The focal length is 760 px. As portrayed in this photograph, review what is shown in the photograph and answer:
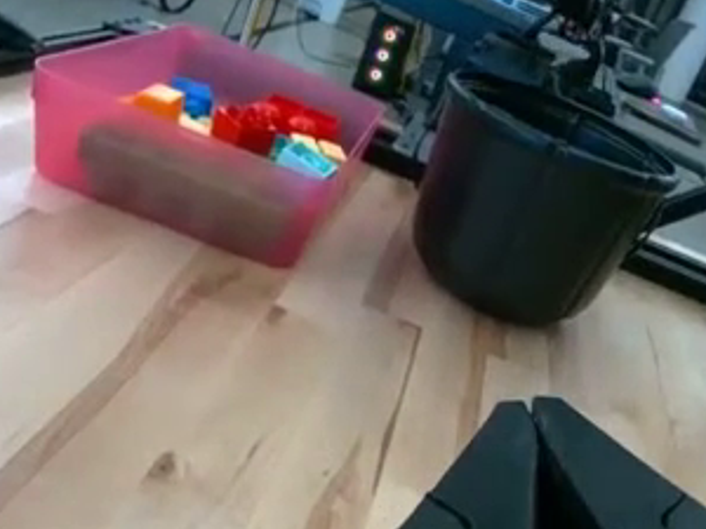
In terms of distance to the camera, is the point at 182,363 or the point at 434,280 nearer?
the point at 182,363

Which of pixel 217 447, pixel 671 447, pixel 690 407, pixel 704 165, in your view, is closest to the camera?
pixel 217 447

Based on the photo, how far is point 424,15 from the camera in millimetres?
1162

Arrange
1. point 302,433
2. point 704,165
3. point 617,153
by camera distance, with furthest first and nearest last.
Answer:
point 704,165, point 617,153, point 302,433

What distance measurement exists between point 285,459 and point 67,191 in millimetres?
245

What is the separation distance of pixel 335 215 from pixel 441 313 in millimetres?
136

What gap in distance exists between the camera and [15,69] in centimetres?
62.8

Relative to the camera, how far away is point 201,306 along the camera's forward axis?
0.424 m

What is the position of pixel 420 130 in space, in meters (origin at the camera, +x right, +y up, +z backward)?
(0.075, 0.144, -0.828)

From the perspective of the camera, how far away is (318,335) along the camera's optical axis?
17.12 inches

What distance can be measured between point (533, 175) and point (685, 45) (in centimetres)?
429.7

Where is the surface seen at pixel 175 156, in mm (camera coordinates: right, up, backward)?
(-102, 63, -468)

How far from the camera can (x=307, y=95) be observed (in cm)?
70.2

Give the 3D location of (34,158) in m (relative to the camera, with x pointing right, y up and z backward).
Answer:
(-0.189, 0.063, -0.493)

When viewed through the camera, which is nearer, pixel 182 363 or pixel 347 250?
pixel 182 363

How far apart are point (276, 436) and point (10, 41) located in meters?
0.436

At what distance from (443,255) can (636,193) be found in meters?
0.138

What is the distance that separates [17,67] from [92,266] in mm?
283

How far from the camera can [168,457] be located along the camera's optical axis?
1.038ft

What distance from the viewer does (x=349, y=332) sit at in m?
0.448

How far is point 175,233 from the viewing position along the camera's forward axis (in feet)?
1.595

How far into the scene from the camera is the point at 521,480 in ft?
0.249
